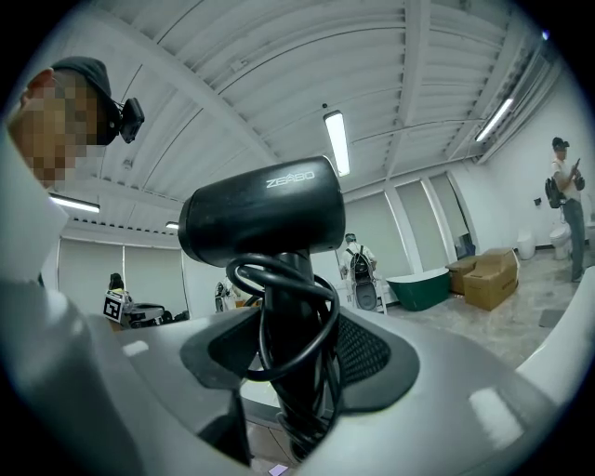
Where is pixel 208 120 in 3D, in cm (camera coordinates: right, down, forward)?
(-93.3, -127.6, 110.7)

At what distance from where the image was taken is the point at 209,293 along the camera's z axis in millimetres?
4127

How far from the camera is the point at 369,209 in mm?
3255

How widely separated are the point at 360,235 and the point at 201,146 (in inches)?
138.23

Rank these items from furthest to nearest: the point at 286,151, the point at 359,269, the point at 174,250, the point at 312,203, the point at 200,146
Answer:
the point at 174,250 → the point at 359,269 → the point at 286,151 → the point at 200,146 → the point at 312,203

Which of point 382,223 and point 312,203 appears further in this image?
point 382,223

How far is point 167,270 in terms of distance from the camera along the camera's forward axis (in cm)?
344.0

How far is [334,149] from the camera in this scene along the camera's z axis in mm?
1595

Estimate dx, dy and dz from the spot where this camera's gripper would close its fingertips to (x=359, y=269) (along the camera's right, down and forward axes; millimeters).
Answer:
(1080, 461, 2109)

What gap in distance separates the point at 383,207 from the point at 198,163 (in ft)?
12.719

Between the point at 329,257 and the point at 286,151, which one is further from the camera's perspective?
the point at 329,257

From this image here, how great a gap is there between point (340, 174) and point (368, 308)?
7.367ft

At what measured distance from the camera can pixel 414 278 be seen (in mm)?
2205

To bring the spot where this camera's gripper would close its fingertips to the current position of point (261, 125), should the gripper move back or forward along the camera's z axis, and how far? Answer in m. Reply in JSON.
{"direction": "forward", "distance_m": 1.287}

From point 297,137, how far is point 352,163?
1378 millimetres

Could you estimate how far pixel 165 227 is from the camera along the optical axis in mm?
3100

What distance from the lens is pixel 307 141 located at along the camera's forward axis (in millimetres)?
1814

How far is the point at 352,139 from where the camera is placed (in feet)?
6.193

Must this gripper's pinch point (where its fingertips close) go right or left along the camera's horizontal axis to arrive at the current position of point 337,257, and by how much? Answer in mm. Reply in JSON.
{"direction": "right", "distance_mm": 1057}

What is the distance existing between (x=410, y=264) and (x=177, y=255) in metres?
6.641

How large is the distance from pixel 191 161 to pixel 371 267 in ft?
10.485

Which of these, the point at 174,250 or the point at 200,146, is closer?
the point at 200,146

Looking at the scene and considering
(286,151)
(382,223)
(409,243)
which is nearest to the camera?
(286,151)

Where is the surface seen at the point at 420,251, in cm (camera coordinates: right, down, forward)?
(291.3, 30.1, 263.4)

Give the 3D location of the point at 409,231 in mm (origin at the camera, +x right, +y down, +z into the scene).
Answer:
(2622, -152, 2717)

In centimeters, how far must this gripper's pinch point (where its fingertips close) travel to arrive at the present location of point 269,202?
7.9

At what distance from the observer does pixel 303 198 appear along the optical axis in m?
0.089
